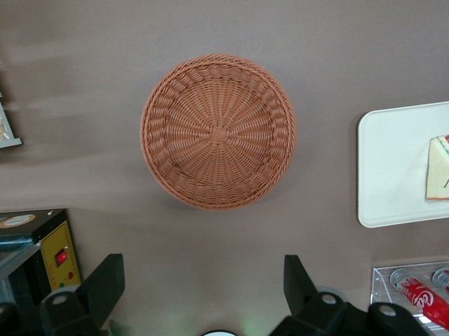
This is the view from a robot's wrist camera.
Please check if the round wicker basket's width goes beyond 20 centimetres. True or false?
True.
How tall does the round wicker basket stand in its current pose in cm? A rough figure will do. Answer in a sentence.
As it sits, the round wicker basket is 6 centimetres tall.
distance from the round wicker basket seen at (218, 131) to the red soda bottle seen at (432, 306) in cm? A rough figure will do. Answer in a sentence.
A string stretched from the round wicker basket seen at (218, 131) to the red soda bottle seen at (432, 306) would measure 56 centimetres.
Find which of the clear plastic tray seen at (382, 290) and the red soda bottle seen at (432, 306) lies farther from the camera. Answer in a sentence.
Comparing how far the clear plastic tray seen at (382, 290) and the red soda bottle seen at (432, 306) are from the camera, the farther is the clear plastic tray.
